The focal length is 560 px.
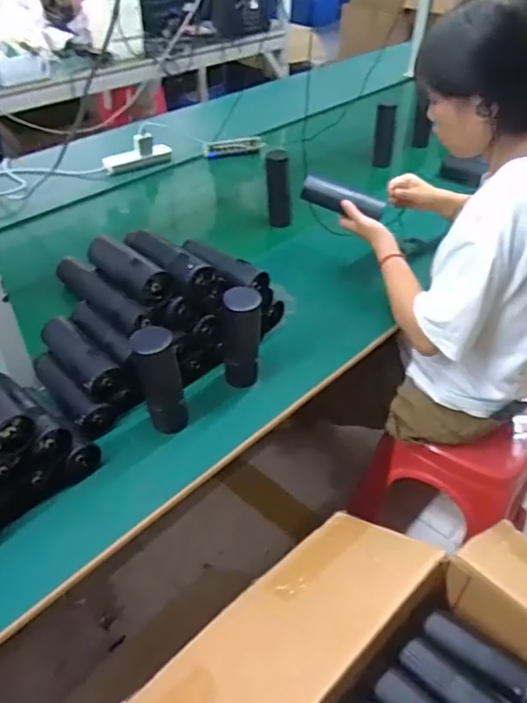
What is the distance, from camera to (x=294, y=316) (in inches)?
42.87

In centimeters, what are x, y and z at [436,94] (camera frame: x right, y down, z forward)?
(27.1, -40.2, 88.3)

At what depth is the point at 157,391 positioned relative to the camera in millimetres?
799

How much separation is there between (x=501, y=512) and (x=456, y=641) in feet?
1.474

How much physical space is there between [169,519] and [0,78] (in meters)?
1.711

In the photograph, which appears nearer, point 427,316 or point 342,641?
point 342,641

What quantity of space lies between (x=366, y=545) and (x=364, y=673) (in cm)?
16.9

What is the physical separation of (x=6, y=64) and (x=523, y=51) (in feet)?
6.425

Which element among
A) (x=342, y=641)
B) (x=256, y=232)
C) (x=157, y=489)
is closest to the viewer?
(x=342, y=641)

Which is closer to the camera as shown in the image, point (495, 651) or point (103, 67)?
point (495, 651)

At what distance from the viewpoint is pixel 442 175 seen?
1.478m

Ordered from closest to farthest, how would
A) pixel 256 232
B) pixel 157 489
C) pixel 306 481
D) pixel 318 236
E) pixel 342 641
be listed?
1. pixel 342 641
2. pixel 157 489
3. pixel 318 236
4. pixel 306 481
5. pixel 256 232

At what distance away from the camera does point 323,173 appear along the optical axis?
1.643 metres

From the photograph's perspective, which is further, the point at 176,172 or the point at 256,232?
the point at 256,232

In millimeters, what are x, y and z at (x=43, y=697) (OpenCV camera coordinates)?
(-471, 740, 1207)

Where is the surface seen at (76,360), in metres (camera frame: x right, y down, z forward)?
(-0.269, 0.013, 0.811)

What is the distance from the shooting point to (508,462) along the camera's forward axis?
1.171 metres

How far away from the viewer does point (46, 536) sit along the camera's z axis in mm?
676

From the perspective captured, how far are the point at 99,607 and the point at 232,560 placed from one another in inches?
13.27

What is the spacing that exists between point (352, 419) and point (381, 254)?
612 mm

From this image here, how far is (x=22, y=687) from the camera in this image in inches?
47.55

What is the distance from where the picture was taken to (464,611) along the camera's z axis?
2.584 feet

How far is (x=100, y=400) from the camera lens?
0.794 meters
